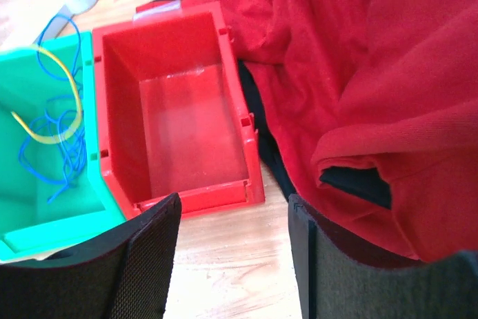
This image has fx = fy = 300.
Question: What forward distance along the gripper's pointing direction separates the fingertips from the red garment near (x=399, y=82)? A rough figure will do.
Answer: 4 centimetres

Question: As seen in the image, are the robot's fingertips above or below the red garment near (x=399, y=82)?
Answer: below

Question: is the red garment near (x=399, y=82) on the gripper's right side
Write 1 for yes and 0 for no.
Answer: 1

